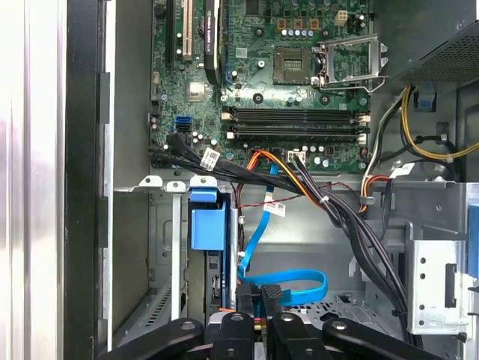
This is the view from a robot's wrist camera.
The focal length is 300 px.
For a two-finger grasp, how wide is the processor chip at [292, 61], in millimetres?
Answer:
41 millimetres
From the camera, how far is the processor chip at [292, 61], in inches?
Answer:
13.1 inches
